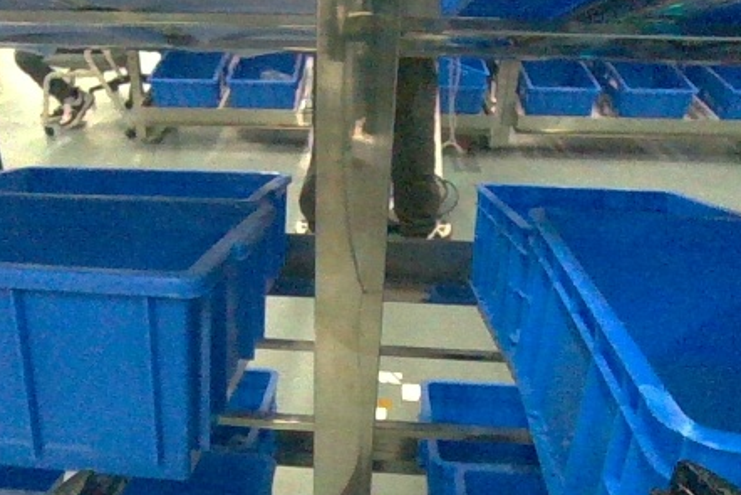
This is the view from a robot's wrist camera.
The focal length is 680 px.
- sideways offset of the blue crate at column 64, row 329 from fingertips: Left 19.8 cm
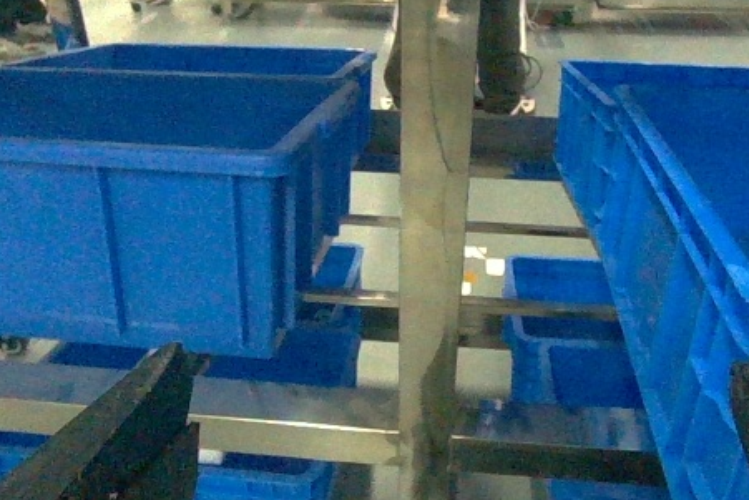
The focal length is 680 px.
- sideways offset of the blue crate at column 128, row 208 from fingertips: Left 21.4 cm
